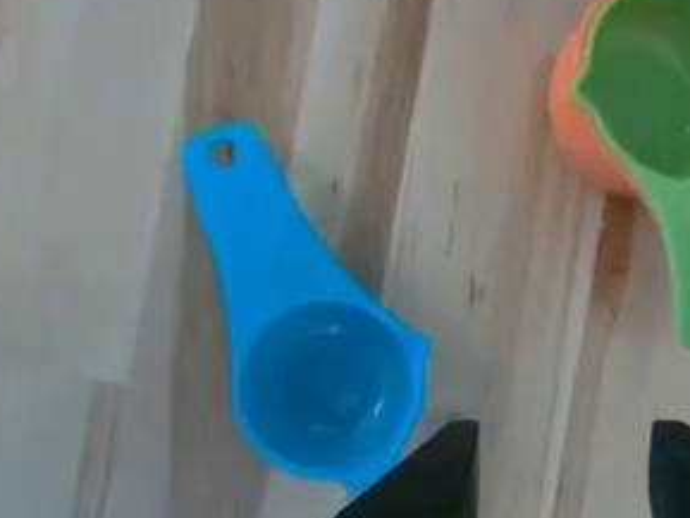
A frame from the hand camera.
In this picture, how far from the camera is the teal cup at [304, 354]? That's 296 mm.
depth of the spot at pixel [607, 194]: Approximately 326 mm.
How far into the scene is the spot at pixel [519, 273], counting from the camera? The camera is 322 mm from the spot at pixel [519, 273].
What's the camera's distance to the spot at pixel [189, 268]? 317 mm, roughly.
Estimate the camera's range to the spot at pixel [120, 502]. The spot at pixel [120, 502] sits about 311 mm away.
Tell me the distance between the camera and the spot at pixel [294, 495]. Maybe 314 mm.
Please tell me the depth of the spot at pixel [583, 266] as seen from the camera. 323 mm, roughly.
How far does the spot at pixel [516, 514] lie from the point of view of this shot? The spot at pixel [516, 514] sits about 316 mm away.
